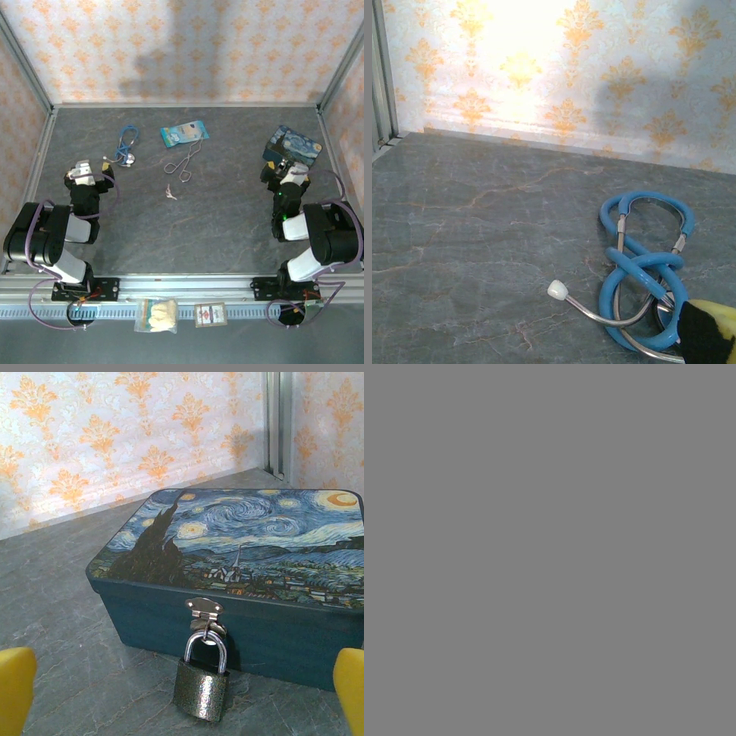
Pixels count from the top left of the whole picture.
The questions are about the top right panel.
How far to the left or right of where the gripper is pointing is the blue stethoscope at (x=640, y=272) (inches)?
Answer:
right 3.3 inches
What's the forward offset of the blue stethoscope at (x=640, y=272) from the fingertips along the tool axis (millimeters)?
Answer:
around 109 millimeters
